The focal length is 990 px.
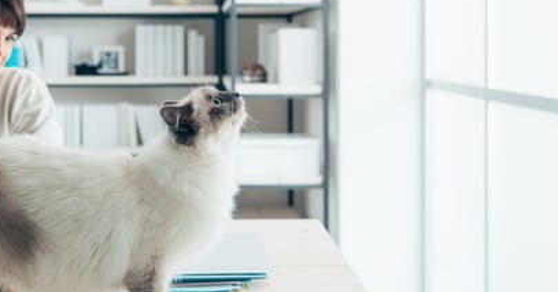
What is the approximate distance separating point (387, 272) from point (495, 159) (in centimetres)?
85

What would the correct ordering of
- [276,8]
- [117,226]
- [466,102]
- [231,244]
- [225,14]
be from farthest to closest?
[225,14] > [276,8] > [466,102] > [231,244] > [117,226]

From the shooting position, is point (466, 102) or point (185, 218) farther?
point (466, 102)

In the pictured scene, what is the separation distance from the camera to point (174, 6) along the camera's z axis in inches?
168

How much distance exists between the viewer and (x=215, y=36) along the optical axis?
4.53 m

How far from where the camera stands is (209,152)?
116 centimetres

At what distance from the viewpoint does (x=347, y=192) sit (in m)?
3.48

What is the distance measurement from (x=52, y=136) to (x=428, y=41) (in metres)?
1.75

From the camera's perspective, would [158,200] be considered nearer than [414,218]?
Yes

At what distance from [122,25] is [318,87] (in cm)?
137

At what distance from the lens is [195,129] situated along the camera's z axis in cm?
115

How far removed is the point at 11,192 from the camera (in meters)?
1.10

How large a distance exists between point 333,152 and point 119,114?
1171 mm

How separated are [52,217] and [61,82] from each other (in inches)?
127

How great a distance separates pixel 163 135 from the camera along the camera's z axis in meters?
1.17

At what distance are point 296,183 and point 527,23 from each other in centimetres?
122

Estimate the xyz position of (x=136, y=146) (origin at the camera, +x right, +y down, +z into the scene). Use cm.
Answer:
(-62, 0, 433)

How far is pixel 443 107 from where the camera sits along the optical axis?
11.1 ft

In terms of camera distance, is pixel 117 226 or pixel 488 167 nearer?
pixel 117 226

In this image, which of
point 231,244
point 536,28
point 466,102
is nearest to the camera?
point 231,244

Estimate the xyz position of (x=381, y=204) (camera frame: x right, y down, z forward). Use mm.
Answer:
(364, 208, 3504)

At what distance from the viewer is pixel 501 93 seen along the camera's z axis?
2.74m

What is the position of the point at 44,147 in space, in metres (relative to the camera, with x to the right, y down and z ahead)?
(-0.27, 0.00, 1.16)
